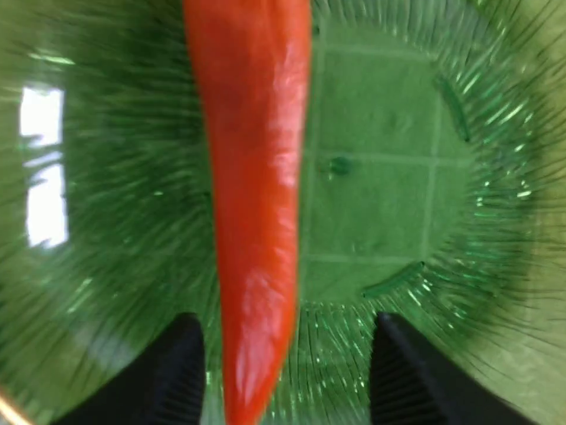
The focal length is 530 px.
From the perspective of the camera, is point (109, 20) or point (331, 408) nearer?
point (109, 20)

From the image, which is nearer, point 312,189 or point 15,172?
point 15,172

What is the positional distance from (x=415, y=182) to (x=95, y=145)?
11.4cm

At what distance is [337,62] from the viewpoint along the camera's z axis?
0.622ft

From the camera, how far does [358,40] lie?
19.0cm

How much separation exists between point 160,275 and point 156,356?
88 mm

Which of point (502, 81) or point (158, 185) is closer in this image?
point (158, 185)

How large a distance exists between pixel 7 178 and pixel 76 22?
49 mm

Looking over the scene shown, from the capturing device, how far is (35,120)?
156 mm

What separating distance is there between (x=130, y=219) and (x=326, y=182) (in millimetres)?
70

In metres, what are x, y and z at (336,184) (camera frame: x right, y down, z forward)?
(0.020, -0.010, 0.193)

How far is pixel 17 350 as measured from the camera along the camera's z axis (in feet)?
0.481

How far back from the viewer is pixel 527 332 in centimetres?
20.2

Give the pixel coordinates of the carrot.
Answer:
(253,177)

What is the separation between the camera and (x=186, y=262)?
182mm

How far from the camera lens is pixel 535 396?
0.191 meters

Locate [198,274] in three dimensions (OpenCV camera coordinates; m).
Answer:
(-0.029, 0.022, 0.183)

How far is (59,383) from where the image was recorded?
152mm
